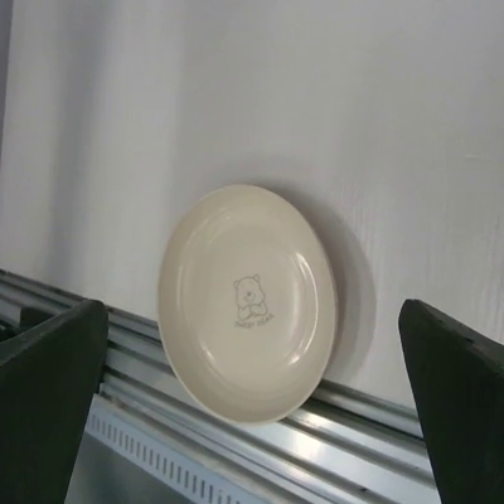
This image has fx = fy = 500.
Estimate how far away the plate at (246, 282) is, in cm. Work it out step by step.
Physical size ≈ 19.9 cm
Edges: (248, 185), (248, 422)
Apparent size = 422 - 185 = 237 px
Distance from the camera = focal length · physical size / apparent size = 500 · 19.9 / 237 = 42.0 cm
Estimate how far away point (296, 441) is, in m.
0.40
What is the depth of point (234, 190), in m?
0.43
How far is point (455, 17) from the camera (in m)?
0.32
